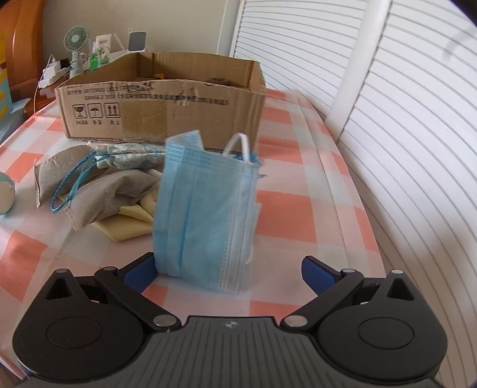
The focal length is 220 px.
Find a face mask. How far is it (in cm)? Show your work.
Position in the image: (206, 208)
Endpoints: (195, 284), (215, 153)
Size in the image = √((215 - 195)² + (284 - 153)²) = 133 px
Real size ≈ 8.5 cm
Depth = focal length × real size / size in the image = 220 × 8.5 / 133 = 14.1 cm
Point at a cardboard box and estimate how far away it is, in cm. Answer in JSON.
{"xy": [116, 101], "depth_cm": 19.9}
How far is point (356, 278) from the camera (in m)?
0.08
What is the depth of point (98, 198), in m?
0.14
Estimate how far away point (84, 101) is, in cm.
19.4
